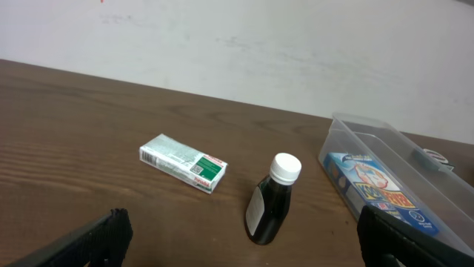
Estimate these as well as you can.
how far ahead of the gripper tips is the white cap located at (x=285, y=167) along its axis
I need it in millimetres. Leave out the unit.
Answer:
133
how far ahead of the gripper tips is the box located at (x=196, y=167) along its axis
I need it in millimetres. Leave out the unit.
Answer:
209
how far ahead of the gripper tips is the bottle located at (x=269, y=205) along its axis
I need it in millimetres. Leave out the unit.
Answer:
130
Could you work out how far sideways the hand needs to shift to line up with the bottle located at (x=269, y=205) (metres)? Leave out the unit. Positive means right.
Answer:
0.034
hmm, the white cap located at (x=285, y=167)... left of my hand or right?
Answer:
right
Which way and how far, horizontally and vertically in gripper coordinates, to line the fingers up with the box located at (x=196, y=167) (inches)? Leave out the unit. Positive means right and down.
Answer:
(-2.3, 4.6)
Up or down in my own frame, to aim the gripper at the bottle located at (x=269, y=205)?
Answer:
down
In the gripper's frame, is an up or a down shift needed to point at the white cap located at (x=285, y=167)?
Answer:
down
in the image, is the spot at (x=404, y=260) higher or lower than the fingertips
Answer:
lower
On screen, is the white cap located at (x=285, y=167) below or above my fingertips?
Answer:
above
